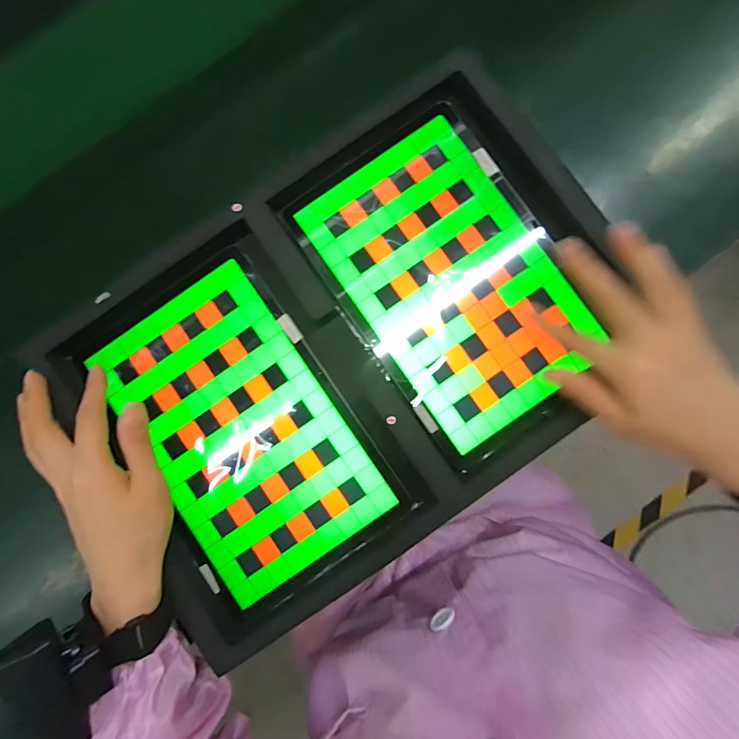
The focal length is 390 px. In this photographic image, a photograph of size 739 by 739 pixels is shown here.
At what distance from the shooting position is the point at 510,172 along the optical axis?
315 mm

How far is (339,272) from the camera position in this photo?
313 mm

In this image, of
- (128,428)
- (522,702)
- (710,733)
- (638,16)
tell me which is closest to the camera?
(710,733)

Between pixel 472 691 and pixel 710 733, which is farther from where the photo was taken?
pixel 472 691

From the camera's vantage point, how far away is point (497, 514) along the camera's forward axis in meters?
0.422

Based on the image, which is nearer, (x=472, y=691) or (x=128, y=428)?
(x=472, y=691)

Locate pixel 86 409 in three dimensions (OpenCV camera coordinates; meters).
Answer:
(-0.197, 0.028, 0.273)

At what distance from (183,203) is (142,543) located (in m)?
0.250

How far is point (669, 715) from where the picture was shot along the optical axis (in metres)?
0.170

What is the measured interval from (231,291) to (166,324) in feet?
0.195

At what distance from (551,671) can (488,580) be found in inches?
3.00

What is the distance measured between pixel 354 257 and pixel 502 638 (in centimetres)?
27.8

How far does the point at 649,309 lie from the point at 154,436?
14.32 inches

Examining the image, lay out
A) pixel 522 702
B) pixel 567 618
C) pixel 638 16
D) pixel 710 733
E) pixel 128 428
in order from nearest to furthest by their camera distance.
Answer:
1. pixel 710 733
2. pixel 522 702
3. pixel 567 618
4. pixel 128 428
5. pixel 638 16

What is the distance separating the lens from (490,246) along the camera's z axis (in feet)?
1.021

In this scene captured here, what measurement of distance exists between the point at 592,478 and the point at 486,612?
1.097m

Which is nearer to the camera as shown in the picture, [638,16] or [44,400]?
[44,400]

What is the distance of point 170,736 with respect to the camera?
257mm

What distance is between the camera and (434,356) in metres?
0.309

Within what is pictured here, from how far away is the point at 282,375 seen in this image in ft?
1.023

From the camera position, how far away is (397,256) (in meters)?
0.315

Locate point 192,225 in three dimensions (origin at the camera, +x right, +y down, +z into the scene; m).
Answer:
(-0.138, -0.112, 0.307)

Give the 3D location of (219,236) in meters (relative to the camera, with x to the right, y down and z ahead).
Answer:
(-0.119, -0.105, 0.310)
